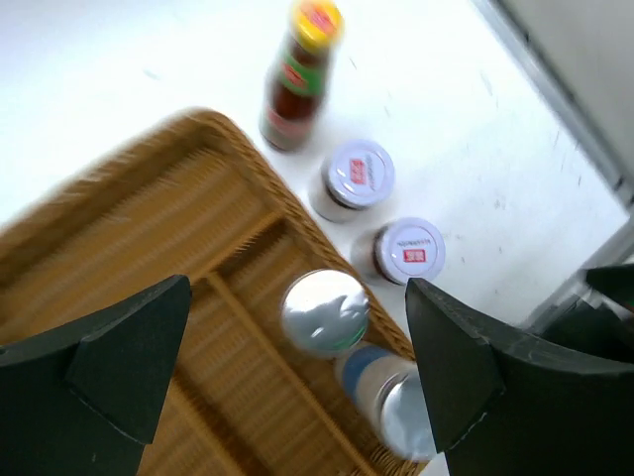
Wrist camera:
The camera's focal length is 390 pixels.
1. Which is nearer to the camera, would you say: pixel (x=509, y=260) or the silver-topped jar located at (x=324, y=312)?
The silver-topped jar located at (x=324, y=312) sits closer.
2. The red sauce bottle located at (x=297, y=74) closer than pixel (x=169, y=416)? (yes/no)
Yes.
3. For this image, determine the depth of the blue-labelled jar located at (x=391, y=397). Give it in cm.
Looks like 26.0 cm.
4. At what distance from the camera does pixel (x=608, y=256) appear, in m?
0.491 m.
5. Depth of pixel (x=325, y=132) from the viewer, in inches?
Depth: 17.4 in.
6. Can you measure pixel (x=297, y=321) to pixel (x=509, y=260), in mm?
roughly 325 mm
